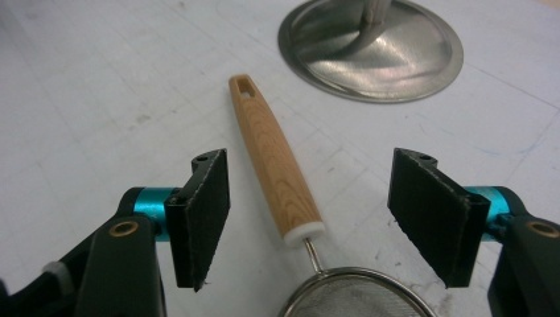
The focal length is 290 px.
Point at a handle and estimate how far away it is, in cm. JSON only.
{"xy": [291, 201], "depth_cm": 13.7}
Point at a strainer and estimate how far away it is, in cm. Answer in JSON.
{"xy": [345, 291], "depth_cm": 12.9}
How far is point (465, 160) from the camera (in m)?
0.168
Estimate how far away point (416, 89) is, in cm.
20.2
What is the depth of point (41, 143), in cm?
18.2
